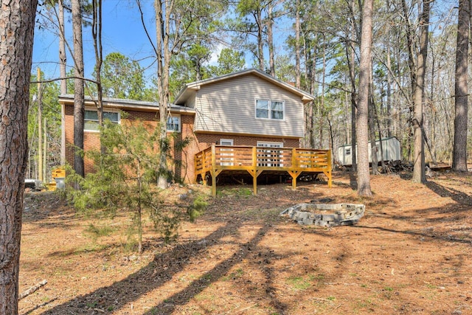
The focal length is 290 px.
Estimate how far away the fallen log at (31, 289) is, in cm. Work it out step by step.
Edges: (18, 298), (47, 280)
Actual span ~ 45.7 cm
Span in pixels = sqrt((47 - 18)**2 + (298 - 280)**2) = 34 px
Distance from the camera = focal length * actual span / span in pixels = 290 * 45.7 / 34 = 389.8 cm
